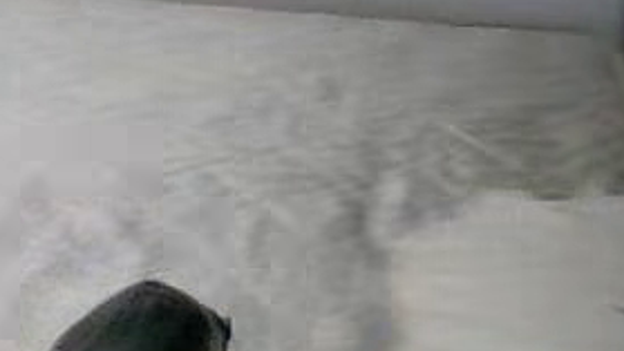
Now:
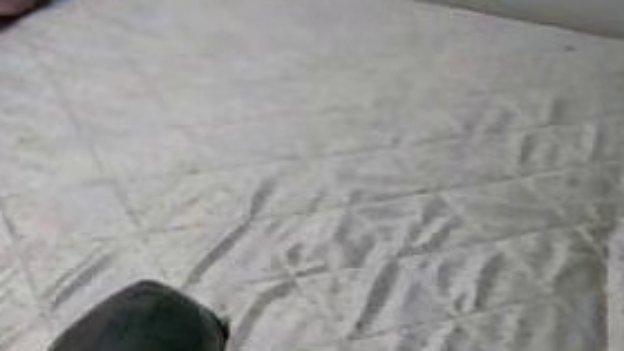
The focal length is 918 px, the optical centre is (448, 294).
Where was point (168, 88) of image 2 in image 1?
out of view
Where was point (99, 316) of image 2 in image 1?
on the gripper
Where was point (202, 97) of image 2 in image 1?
out of view
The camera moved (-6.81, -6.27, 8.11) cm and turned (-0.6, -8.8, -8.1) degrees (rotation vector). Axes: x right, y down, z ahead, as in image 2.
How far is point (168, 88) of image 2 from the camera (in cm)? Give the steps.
In image 1: out of view, so can't triangulate
Depth by eye ≈ 100.9 cm
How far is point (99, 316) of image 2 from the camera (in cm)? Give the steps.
In image 1: it moves with the camera, so can't triangulate
Depth by eye ≈ 8.4 cm
